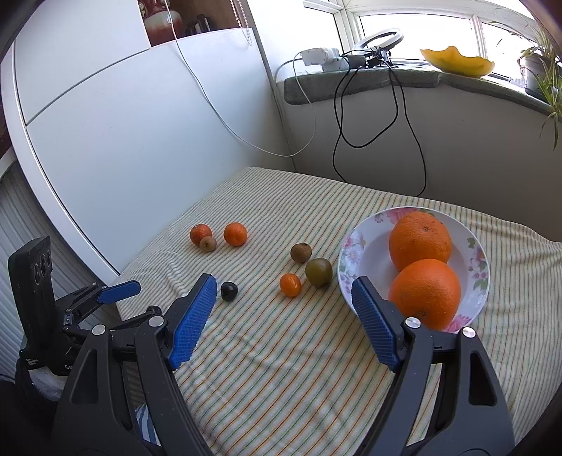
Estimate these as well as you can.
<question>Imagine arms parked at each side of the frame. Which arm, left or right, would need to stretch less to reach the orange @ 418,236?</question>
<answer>right</answer>
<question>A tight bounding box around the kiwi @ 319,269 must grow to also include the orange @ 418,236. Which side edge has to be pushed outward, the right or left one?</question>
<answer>right</answer>
